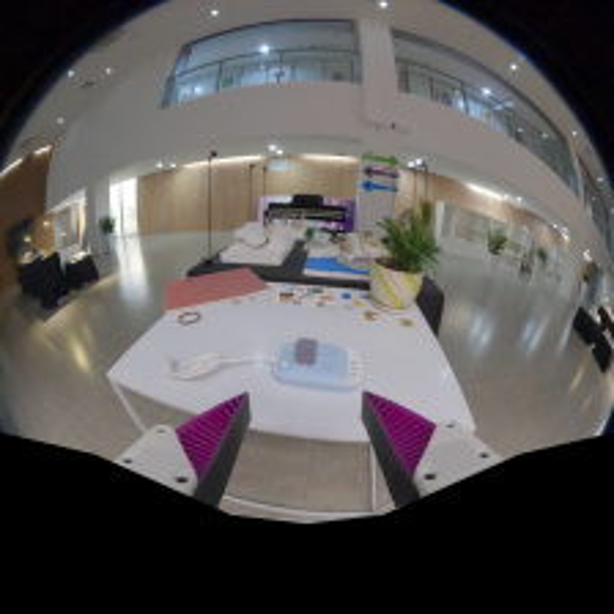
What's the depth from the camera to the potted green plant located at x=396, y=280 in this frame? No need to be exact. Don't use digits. Twenty-seven inches.
